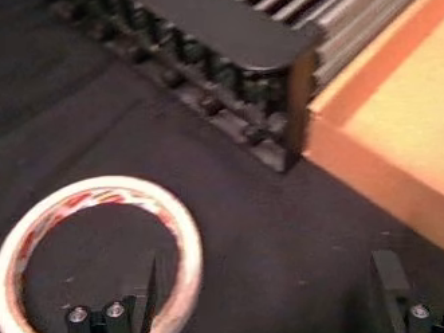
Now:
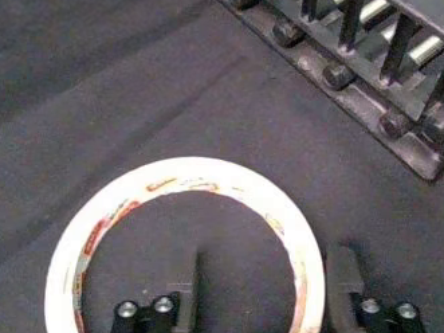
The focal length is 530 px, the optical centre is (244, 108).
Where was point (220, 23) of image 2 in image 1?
[121, 76]
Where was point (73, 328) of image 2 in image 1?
[17, 313]
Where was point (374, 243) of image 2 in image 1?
[240, 222]
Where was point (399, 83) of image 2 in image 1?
[252, 104]
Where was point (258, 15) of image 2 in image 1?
[149, 66]
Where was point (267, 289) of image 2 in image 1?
[161, 265]
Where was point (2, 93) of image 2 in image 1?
out of view
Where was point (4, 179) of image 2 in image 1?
out of view
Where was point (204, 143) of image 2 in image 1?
[111, 167]
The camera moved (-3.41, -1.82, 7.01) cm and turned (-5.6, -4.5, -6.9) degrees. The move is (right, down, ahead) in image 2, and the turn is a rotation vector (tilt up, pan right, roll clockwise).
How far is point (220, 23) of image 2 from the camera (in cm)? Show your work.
Same point in image 1: (121, 76)
Lens distortion: small
With the camera's turn undone = (121, 76) rotated by (5.6, 4.5, 6.9) degrees = (171, 12)
Disparity in x = 171 − 220 = -49 px
Pixels from centre = 171 − 244 = -73 px
Depth = (focal length × move right − pixels from centre × move ahead) ÷ disparity = (530 × (-3.41) − (-73) × 7.01) ÷ (-49) = (-1807.3 − (-511.73)) ÷ (-49) = -1295.57 ÷ (-49) = 26.4 cm
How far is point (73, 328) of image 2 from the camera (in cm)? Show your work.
Same point in image 1: (17, 313)
Lens distortion: small
With the camera's turn undone = (17, 313) rotated by (5.6, 4.5, 6.9) degrees = (52, 226)
Disparity in y = 226 − 328 = -102 px
Pixels from centre = 226 − 108 = 118 px
Depth = (focal length × move down − pixels from centre × move ahead) ÷ disparity = (530 × (-1.82) − 118 × 7.01) ÷ (-102) = (-964.6 − 827.18) ÷ (-102) = -1791.78 ÷ (-102) = 17.6 cm
